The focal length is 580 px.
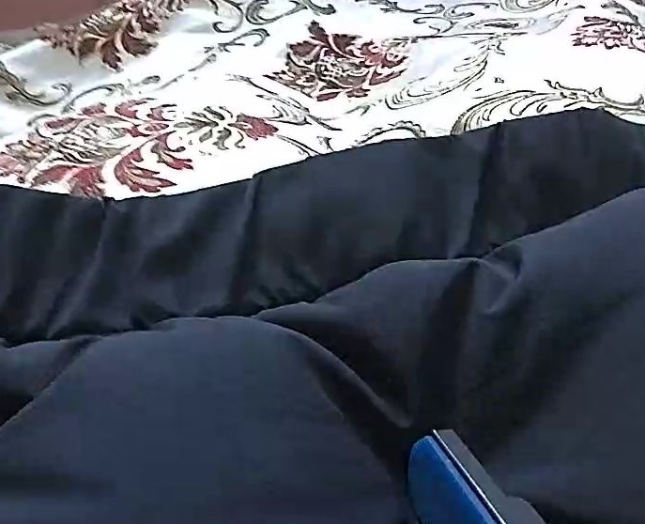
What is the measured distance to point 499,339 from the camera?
13.6 centimetres

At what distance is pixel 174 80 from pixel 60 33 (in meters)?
0.183

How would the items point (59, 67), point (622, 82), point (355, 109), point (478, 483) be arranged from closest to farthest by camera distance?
point (478, 483) < point (622, 82) < point (355, 109) < point (59, 67)

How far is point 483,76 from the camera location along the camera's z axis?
15.25 inches

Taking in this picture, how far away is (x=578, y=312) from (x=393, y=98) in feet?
1.096

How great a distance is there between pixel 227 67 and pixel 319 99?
4.50 inches

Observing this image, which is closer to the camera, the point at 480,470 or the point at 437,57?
the point at 480,470

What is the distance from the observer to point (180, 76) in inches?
21.92

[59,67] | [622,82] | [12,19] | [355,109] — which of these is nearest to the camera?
[622,82]

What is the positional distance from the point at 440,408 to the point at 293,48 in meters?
0.505

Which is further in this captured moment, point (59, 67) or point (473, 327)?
point (59, 67)

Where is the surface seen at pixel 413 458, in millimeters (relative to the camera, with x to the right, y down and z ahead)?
(20, 40, 114)

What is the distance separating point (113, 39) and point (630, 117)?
0.543 metres

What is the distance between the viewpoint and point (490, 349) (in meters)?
0.136

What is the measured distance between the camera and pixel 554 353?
13.3 cm

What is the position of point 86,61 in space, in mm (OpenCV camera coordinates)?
(-258, -232, 591)

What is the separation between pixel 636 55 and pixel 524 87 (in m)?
0.097

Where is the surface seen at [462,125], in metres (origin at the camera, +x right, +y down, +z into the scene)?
(0.094, -0.086, 0.363)

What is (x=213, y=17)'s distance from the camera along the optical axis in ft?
2.004

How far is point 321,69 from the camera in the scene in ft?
1.766

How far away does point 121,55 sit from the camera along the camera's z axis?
0.595m

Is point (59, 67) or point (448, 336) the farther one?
point (59, 67)

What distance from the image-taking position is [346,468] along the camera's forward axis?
11.5 centimetres
